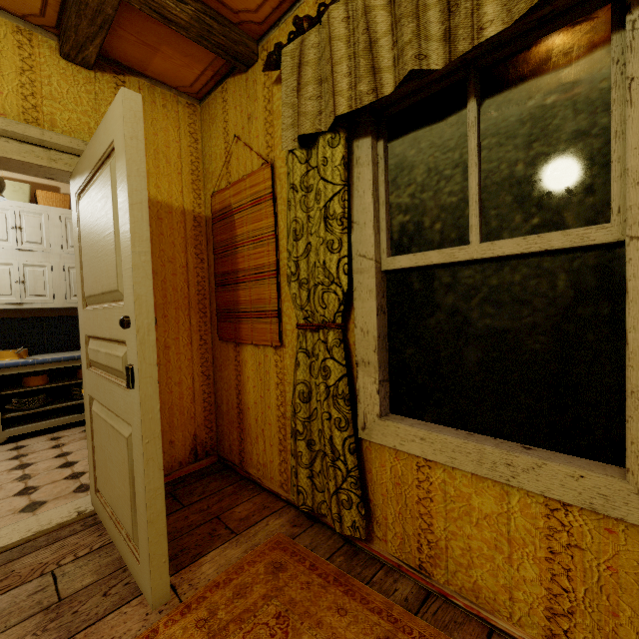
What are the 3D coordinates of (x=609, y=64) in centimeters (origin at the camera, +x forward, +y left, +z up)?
(98, -89, 78)

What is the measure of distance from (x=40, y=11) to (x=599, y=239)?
9.52 ft

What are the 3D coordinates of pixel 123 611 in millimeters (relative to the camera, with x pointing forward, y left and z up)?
(1345, 826, -1229)

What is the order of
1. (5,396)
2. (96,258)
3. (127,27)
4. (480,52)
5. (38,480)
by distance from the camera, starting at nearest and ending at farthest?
(480,52) → (96,258) → (127,27) → (38,480) → (5,396)

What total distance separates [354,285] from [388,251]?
227mm

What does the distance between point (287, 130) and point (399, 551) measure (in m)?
2.11

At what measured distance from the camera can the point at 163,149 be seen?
234cm

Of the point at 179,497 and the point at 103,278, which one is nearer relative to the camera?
the point at 103,278

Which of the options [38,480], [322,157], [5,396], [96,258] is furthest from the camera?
[5,396]

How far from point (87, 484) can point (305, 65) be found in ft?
10.00

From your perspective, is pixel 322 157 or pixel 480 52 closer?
pixel 480 52

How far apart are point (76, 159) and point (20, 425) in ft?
9.75

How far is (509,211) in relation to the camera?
3.89 feet

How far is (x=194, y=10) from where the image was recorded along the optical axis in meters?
1.71

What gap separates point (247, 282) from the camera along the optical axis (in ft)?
7.13

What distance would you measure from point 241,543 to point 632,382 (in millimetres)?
1845

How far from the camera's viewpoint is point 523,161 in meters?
1.15

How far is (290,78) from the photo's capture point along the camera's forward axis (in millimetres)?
1577

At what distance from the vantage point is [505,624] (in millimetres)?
1185

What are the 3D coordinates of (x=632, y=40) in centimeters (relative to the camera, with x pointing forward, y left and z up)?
(88, -86, 77)

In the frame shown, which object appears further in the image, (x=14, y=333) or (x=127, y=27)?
(x=14, y=333)

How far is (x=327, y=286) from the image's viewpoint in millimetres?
1541

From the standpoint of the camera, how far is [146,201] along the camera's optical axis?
4.24ft
